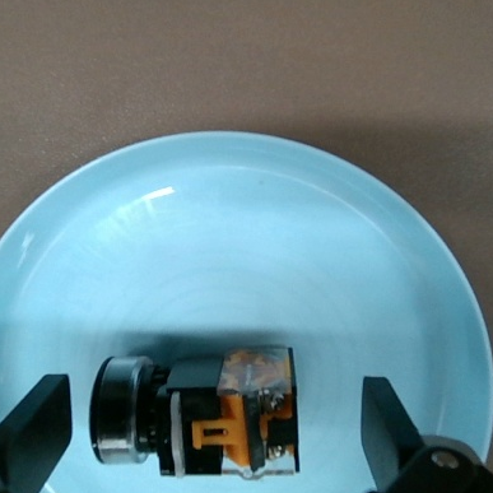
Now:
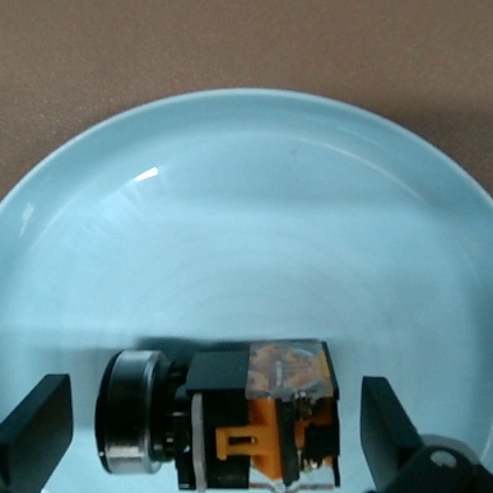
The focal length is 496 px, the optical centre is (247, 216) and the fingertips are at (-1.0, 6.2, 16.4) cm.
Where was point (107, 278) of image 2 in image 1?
[101, 291]
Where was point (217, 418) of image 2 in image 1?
[193, 412]
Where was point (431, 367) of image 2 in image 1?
[384, 366]
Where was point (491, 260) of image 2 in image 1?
[431, 276]
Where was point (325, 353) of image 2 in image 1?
[290, 357]
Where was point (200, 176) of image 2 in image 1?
[181, 204]
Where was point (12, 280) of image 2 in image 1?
[17, 295]
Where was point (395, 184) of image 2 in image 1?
[347, 209]
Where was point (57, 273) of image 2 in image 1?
[57, 288]
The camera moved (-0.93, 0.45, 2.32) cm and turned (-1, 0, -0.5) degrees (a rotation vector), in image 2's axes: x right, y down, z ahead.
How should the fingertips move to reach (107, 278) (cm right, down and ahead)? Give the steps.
In image 1: (101, 291)
Lens distortion: small
Without the rotation = (101, 291) rotated by (1, 0, 0.5) degrees = (101, 281)
Parallax in x = 101 - 107 = -6 px, too small to triangulate
Depth: about 15.6 cm
Right of the camera = (x - centre x) * depth / focal length = (107 - 247) * 15.6 / 496 = -4.4 cm
Down from the camera = (y - centre y) * depth / focal length = (278 - 216) * 15.6 / 496 = 1.9 cm
From the fingertips = (right, down, depth) - fingertips = (-4.4, 1.9, 15.6) - (-1.0, 6.2, 16.4) = (-3.4, -4.3, -0.8) cm
Between the fingers? no
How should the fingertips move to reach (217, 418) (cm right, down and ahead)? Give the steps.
In image 1: (193, 412)
Lens distortion: small
Without the rotation = (193, 412) rotated by (1, 0, 0.5) degrees = (192, 402)
Parallax in x = 192 - 217 = -25 px
Pixels from centre = 192 - 247 = -55 px
Depth = (focal length * move right - pixels from centre * move ahead) / parallax = (496 * (-0.93) - (-55) * 2.32) / (-25) = (-461.28 - (-127.6)) / (-25) = -333.68 / (-25) = 13.3 cm
Right of the camera = (x - centre x) * depth / focal length = (217 - 247) * 13.3 / 496 = -0.8 cm
Down from the camera = (y - centre y) * depth / focal length = (418 - 216) * 13.3 / 496 = 5.4 cm
From the fingertips = (right, down, depth) - fingertips = (-0.8, 5.4, 13.3) - (-1.0, 6.2, 16.4) = (0.2, -0.8, -3.1) cm
Between the fingers? maybe
